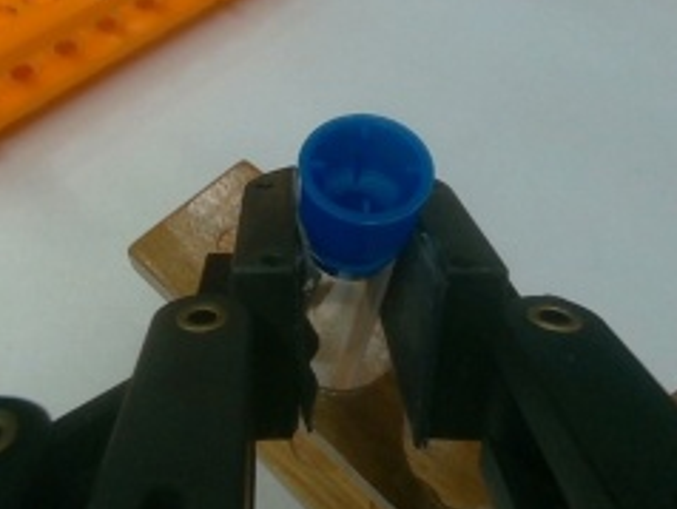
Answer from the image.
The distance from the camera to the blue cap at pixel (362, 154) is nine centimetres.
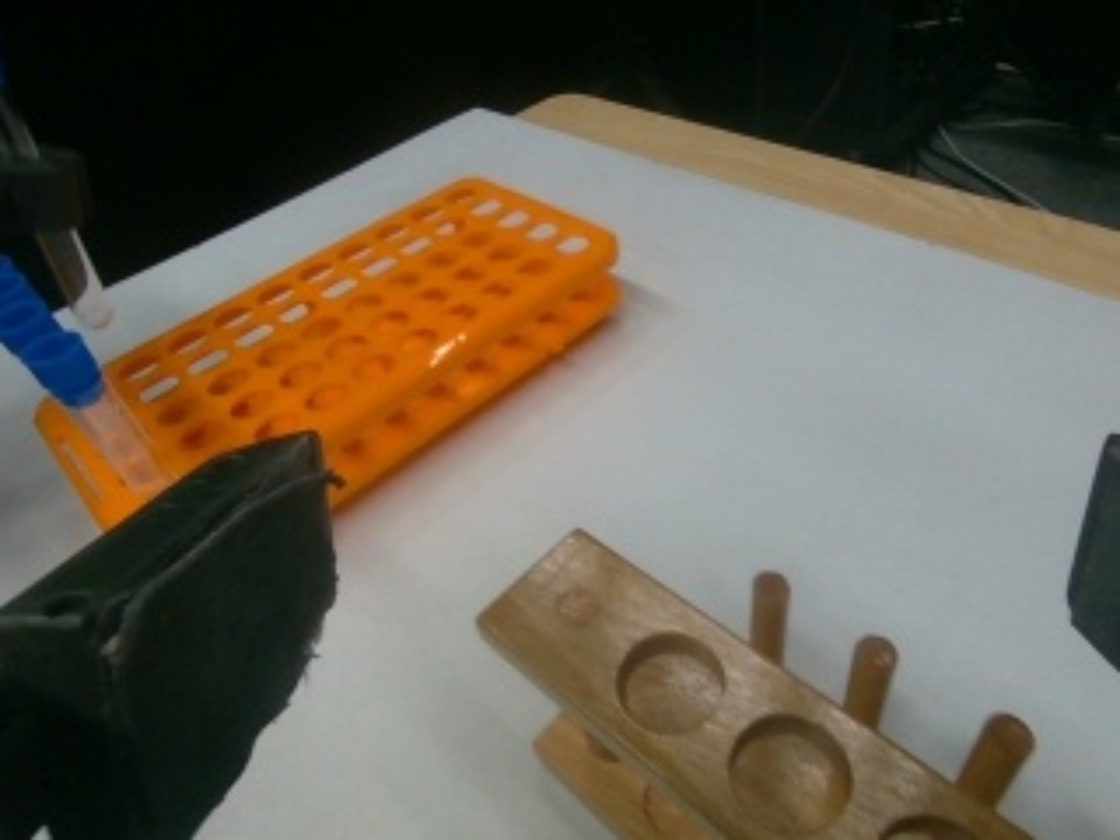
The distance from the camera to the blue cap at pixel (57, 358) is twenty-two centimetres.
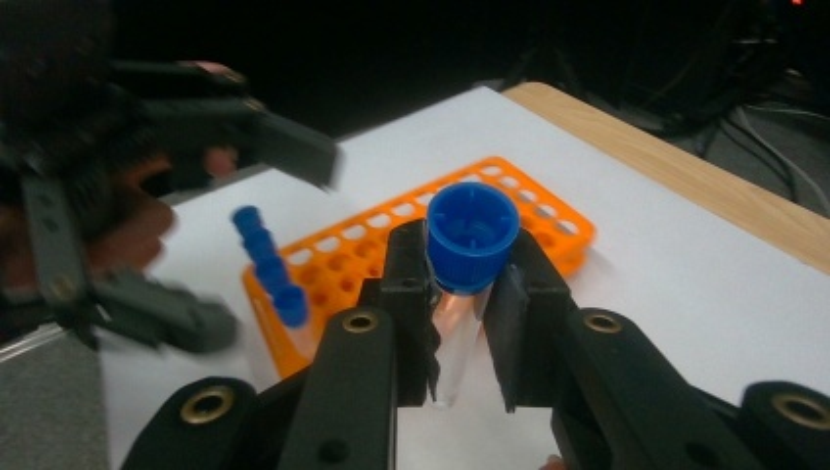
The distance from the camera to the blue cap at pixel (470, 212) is nine centimetres.
